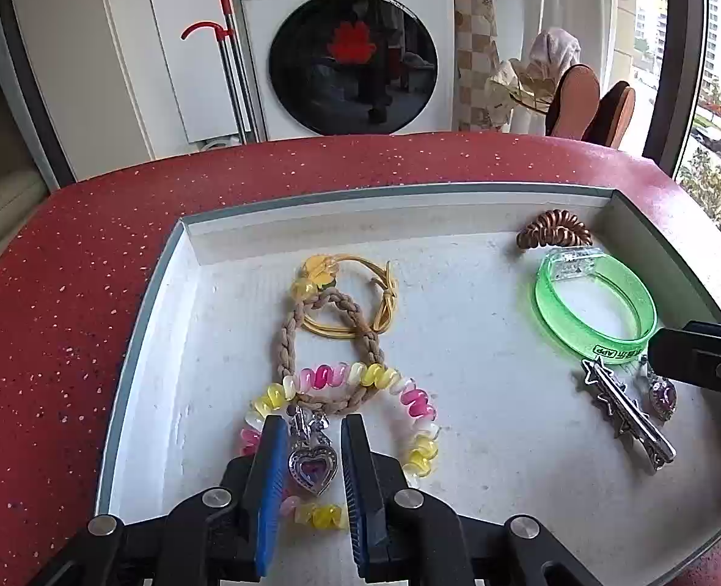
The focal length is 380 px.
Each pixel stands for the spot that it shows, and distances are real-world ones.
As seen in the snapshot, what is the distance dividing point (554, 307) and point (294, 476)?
138 mm

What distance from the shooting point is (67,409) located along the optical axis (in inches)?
5.66

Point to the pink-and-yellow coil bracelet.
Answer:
(360, 376)

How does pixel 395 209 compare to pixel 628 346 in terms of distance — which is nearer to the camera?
pixel 628 346

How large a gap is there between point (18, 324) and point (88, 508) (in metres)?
0.17

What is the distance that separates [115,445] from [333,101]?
1131 millimetres

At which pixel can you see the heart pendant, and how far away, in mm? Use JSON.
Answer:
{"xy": [312, 465], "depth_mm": 118}

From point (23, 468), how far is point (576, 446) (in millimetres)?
259

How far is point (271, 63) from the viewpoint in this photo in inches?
36.86

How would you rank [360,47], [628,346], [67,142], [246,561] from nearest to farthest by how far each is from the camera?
[246,561] < [628,346] < [67,142] < [360,47]

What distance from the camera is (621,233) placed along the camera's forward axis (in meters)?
0.22

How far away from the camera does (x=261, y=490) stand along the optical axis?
7.2 cm

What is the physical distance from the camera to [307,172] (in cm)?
29.8

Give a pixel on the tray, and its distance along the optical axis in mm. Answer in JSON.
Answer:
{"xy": [140, 351], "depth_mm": 132}

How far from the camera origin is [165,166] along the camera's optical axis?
13.30 inches

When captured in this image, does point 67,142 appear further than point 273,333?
Yes

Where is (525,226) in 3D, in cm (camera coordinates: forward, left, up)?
(22.6, -10.7, 4.4)

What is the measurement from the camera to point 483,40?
97.6 cm

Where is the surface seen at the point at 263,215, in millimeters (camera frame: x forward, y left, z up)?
(198, 52, 43)

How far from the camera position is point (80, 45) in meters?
0.56
